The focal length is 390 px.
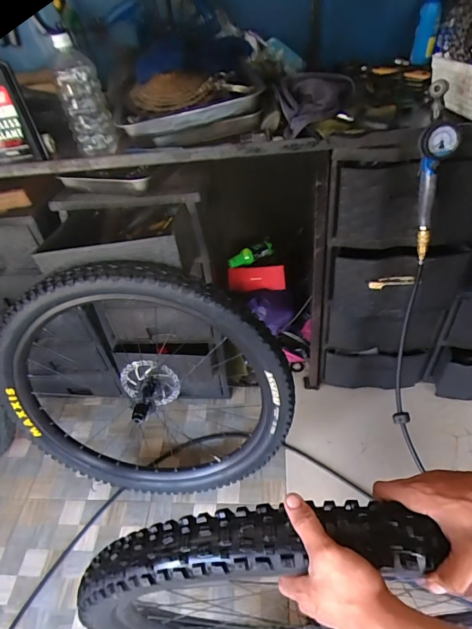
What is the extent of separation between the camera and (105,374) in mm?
1312

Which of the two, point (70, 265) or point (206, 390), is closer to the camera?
point (70, 265)

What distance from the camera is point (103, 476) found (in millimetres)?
1124

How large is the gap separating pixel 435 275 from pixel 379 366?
405 mm

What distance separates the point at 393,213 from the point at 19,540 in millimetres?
1310

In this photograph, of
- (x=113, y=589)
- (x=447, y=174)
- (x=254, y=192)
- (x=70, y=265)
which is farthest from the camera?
(x=254, y=192)

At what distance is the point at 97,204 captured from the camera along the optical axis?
35.95 inches

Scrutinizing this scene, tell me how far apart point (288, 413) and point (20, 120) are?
0.84m

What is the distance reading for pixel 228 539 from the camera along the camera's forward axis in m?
0.41

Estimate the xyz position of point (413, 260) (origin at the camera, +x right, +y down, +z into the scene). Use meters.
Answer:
(0.402, -0.122, 0.896)

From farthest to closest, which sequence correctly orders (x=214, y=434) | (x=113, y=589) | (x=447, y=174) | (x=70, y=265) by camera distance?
(x=214, y=434)
(x=70, y=265)
(x=447, y=174)
(x=113, y=589)

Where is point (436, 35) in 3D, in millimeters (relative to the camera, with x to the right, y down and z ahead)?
(463, -645, 912)

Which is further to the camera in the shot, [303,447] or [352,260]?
[303,447]

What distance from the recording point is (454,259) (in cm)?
89.0

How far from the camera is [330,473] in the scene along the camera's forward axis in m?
1.13

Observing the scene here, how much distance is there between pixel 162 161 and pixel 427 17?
68.4 centimetres

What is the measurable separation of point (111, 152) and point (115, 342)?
57.6 centimetres

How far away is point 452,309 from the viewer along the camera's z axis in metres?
1.05

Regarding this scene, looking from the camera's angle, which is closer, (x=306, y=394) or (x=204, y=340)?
(x=204, y=340)

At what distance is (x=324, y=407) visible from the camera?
130.7 centimetres

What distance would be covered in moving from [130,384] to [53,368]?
0.43m

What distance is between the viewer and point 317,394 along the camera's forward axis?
4.403 ft

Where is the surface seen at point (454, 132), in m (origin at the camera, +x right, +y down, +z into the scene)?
(0.363, -0.303, 0.656)
